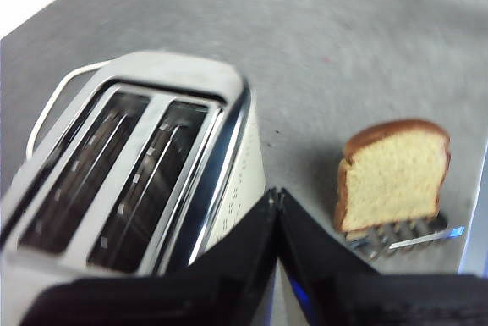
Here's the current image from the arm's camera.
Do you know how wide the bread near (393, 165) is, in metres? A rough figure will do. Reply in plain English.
To fit around the bread near (393, 165), the fingers should spread 0.11 metres.

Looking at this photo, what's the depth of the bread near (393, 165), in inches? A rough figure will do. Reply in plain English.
The distance between the lens and the bread near (393, 165) is 15 inches.

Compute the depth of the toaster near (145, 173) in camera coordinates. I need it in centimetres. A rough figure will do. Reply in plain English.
From the lens, the toaster near (145, 173) is about 31 centimetres away.

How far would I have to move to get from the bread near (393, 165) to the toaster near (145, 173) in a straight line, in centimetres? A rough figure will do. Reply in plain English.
The segment joining the bread near (393, 165) and the toaster near (145, 173) has a length of 23 centimetres.

